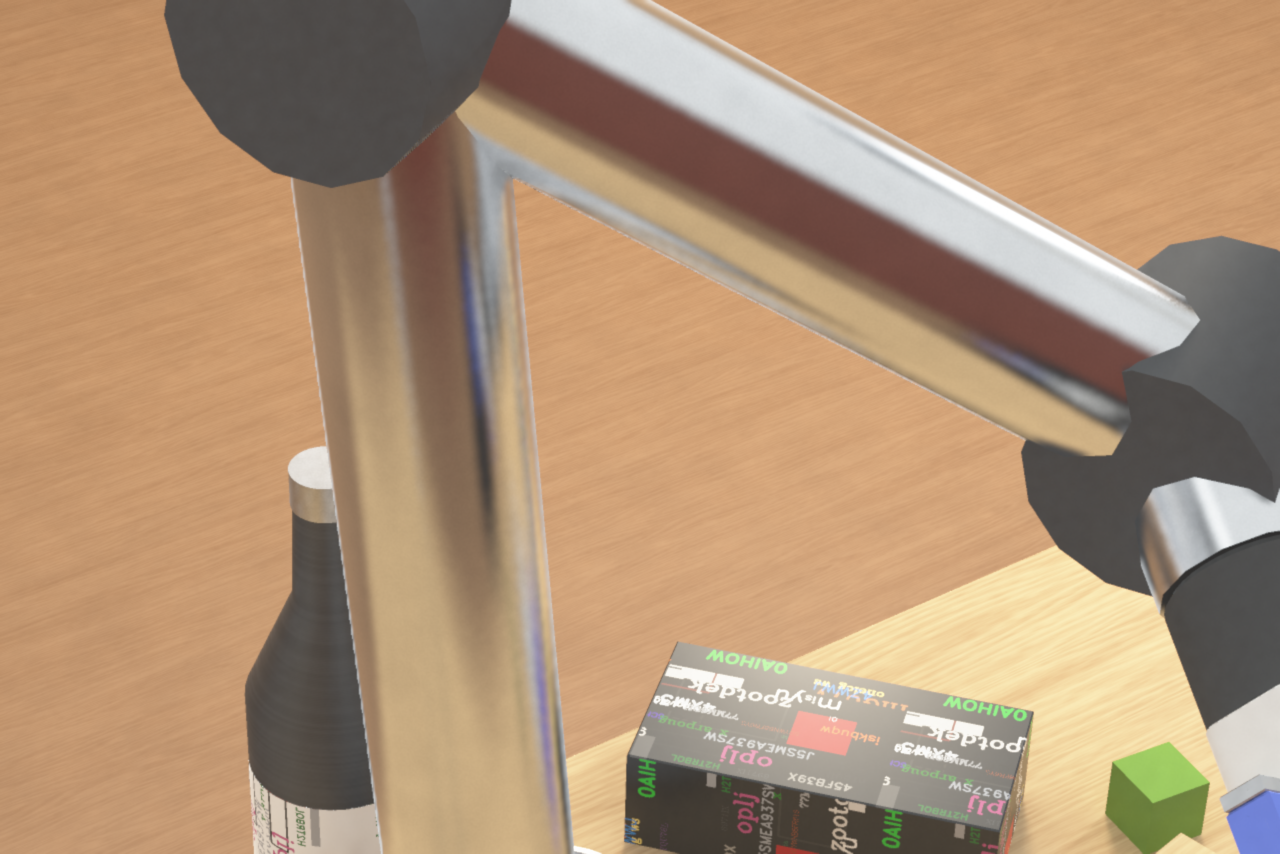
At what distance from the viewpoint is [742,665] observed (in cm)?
156.5

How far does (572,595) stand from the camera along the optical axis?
2697 mm

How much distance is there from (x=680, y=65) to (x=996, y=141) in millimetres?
2388

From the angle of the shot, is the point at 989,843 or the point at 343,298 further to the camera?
the point at 989,843

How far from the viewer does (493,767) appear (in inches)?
44.44

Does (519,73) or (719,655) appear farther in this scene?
(719,655)

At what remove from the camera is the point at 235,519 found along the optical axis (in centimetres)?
277.5

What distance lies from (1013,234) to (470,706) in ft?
0.827

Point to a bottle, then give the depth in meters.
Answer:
(310, 696), 1.306 meters

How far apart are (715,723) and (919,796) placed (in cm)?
10.8

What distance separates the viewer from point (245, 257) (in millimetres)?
3136

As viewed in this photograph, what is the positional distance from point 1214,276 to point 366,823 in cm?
44.0

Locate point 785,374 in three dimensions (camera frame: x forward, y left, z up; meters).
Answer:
(2.986, -0.138, 0.050)

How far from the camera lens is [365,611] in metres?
1.104

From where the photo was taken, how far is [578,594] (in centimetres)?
269.8

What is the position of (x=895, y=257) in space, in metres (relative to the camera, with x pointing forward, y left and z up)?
(1.053, -0.086, 0.057)

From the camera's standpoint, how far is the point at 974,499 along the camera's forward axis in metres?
2.827

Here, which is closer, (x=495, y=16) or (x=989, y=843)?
(x=495, y=16)
